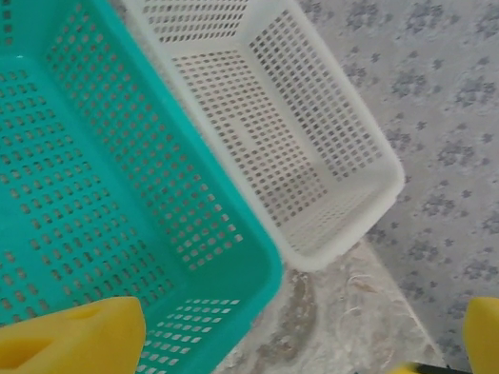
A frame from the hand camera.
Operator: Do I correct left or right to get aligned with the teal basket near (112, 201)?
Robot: Left.
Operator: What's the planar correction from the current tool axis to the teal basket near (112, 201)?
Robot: 0.180 m to the left; 0.101 m down.
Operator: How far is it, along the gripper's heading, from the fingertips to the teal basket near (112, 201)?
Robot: 0.238 m.
